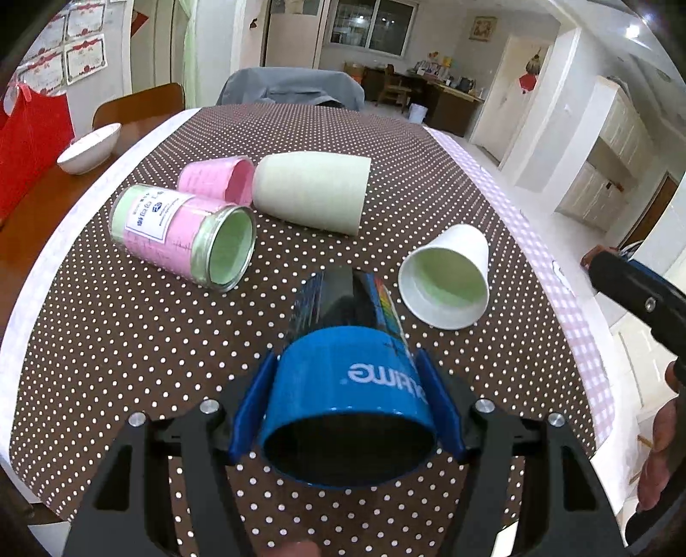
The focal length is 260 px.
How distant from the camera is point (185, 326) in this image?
0.569ft

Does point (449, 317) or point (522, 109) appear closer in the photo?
point (449, 317)

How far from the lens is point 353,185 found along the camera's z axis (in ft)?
0.686

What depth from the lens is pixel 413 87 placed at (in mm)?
3397

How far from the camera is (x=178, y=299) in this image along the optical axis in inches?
7.34

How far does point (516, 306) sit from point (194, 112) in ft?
2.537

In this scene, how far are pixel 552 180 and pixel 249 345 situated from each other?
3758 mm

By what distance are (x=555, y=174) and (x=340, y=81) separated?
3197 millimetres

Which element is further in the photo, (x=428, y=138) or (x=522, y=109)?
(x=522, y=109)

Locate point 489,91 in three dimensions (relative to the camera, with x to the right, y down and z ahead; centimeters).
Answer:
(205.7, -278.7, 255.1)

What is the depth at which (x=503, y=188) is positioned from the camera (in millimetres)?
2404

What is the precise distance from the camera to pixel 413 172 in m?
0.392

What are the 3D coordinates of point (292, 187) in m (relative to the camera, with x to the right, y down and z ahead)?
(-0.046, -0.088, 0.218)

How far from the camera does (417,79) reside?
3279 millimetres

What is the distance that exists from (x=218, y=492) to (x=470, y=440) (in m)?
0.068

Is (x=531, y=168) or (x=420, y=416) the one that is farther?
(x=531, y=168)

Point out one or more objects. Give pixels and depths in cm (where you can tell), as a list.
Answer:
- pale green cup (313, 193): 21.7 cm
- glass jar (185, 238)
- brown dotted tablecloth (129, 343): 15.2 cm
- pink cup (219, 180): 21.6 cm
- blue cup (347, 386): 7.9 cm

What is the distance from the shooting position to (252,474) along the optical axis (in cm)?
12.1
